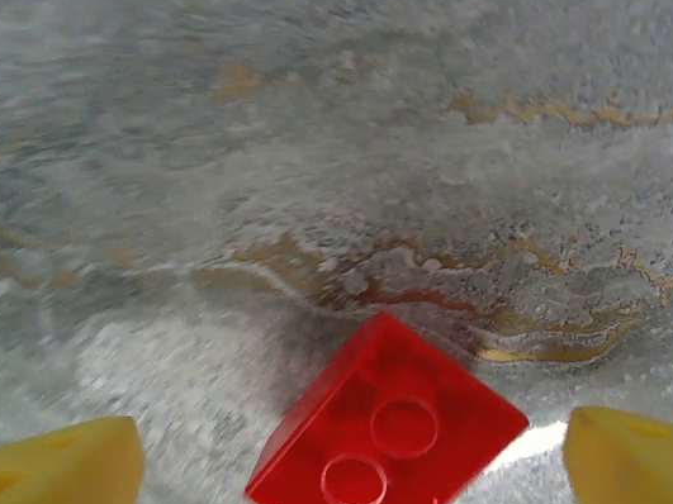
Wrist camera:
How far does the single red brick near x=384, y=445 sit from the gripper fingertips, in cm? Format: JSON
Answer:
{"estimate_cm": 0.7}
